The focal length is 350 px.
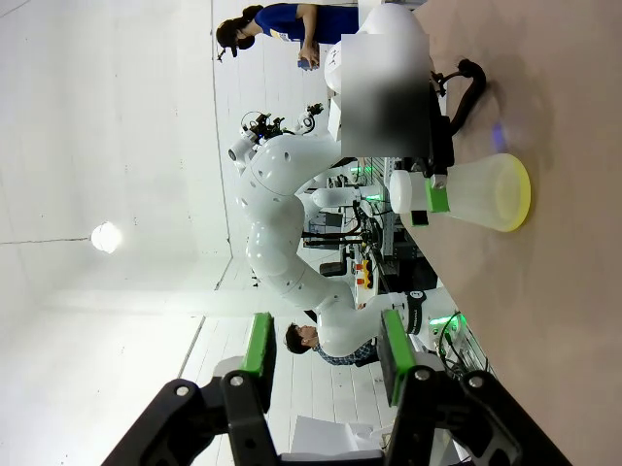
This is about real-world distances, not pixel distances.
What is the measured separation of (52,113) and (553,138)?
4.831m

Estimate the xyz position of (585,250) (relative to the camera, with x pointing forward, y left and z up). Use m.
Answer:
(0.281, -0.276, -0.011)

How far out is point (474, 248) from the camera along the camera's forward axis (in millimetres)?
553

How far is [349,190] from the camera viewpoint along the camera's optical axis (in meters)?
2.028

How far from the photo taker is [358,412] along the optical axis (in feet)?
7.834

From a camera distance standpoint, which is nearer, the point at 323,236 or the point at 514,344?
the point at 514,344

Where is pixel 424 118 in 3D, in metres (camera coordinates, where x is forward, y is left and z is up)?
(0.379, -0.130, 0.141)

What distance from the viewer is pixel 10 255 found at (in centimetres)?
302.8

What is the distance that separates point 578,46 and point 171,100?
4221mm

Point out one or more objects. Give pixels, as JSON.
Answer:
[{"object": "flask", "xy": [481, 193]}]

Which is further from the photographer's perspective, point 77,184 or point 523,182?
point 77,184

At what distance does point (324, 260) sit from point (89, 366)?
310.1 cm

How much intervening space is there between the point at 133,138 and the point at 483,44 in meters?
4.280

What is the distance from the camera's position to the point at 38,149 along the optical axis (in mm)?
3260

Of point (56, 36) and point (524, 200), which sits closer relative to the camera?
point (524, 200)

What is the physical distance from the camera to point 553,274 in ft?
1.108

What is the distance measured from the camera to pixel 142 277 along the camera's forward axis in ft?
13.192

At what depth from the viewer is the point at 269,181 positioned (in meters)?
0.624
